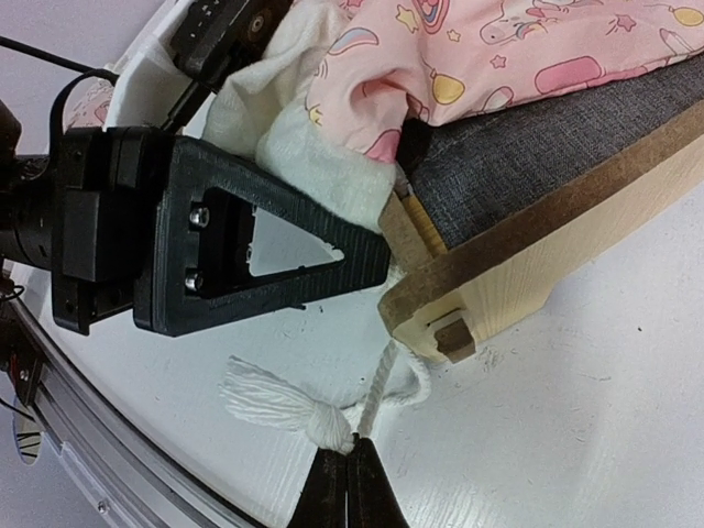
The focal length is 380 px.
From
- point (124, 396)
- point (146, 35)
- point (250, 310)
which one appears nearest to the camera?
point (250, 310)

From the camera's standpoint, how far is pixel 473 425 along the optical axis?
16.9cm

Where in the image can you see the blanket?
[495, 45]

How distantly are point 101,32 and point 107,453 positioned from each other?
67.1 cm

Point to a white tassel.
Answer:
[276,402]

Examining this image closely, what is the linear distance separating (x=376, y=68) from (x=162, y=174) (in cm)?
7.6

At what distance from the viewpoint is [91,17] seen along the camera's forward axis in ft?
1.516

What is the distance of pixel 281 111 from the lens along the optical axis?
12.3 cm

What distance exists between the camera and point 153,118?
0.423ft

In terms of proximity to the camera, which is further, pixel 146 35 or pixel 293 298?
pixel 146 35

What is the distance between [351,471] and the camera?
7.7 centimetres

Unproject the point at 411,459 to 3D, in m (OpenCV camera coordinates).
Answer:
(0.035, 0.099, 0.175)

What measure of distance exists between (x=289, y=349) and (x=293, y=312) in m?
0.022

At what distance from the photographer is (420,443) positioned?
0.176 meters

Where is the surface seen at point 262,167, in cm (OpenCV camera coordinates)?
(-2.8, -3.4, 12.5)

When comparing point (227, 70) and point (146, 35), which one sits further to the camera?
point (146, 35)

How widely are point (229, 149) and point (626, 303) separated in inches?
7.77

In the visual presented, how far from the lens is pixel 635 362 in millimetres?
145

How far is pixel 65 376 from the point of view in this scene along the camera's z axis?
0.293m
